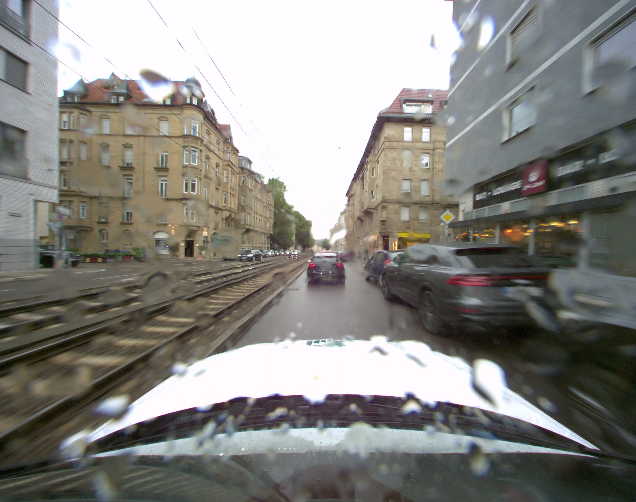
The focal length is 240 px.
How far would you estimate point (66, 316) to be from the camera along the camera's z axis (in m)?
4.97

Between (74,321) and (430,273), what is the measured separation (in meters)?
6.87

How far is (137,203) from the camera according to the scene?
28939mm

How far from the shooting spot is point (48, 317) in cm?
473

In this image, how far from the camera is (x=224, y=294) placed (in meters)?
8.25

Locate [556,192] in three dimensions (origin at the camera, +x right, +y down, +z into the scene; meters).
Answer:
(7.15, -1.73, 7.27)

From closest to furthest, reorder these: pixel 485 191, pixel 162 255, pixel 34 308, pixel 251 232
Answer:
pixel 34 308 < pixel 485 191 < pixel 162 255 < pixel 251 232

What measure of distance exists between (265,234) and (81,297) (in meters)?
58.9

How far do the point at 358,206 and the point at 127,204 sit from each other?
3467cm

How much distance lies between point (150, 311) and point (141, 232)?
2995 cm

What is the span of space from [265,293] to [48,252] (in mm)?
20517

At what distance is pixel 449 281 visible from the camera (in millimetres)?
3850

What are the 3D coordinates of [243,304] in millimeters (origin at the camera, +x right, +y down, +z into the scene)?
(-2225, 1526, 6708)

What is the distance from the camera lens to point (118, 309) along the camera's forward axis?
19.5 ft

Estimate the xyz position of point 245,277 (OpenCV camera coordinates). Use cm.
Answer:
(-377, 135, 1165)

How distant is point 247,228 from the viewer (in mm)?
46007

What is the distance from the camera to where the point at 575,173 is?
6663mm

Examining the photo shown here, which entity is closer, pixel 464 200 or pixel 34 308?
pixel 34 308

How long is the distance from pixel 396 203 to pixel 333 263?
20.8 metres

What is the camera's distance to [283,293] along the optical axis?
8263 millimetres

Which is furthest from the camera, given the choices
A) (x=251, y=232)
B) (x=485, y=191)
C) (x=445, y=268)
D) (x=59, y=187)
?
(x=251, y=232)

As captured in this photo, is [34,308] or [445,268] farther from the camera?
[34,308]

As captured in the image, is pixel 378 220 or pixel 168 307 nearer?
pixel 168 307
